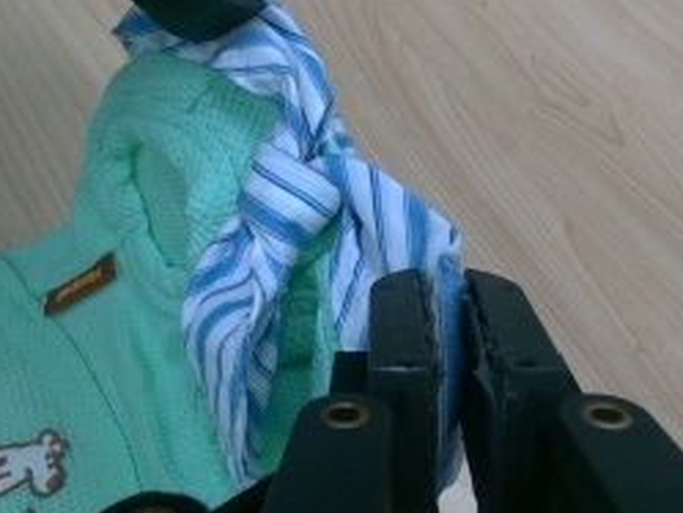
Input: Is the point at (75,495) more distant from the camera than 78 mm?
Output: yes
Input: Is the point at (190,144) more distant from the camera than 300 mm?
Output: no
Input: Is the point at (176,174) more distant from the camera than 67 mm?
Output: yes
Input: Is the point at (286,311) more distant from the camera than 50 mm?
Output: yes
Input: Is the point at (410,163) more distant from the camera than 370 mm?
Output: no
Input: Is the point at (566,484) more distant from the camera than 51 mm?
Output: yes
